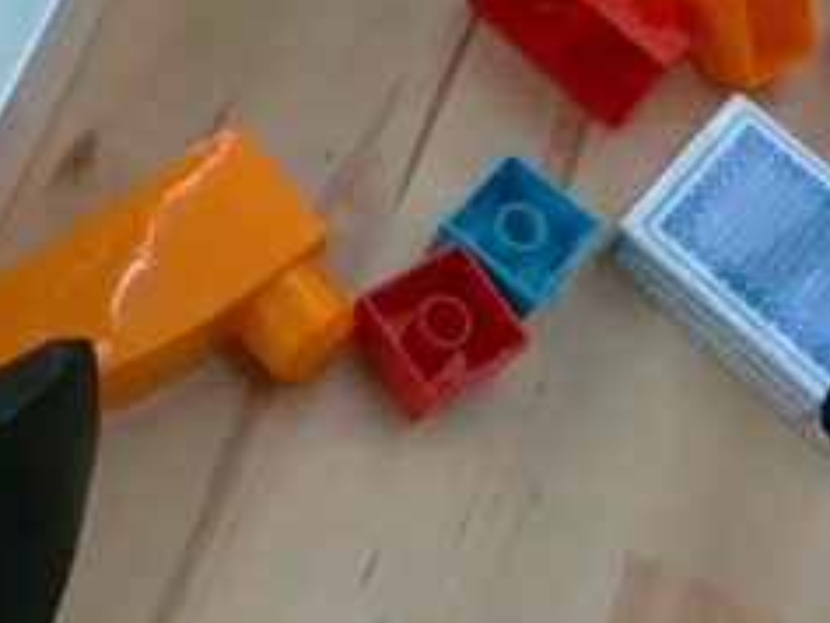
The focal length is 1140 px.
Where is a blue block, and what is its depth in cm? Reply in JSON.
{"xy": [520, 218], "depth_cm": 30.1}
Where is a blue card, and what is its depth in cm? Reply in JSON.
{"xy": [800, 257], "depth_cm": 31.6}
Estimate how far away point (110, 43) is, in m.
0.324
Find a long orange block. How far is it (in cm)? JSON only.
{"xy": [120, 271], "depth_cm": 26.3}
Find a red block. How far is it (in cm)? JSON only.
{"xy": [439, 327], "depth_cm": 28.7}
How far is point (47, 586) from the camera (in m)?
0.093
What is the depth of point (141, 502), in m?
0.266
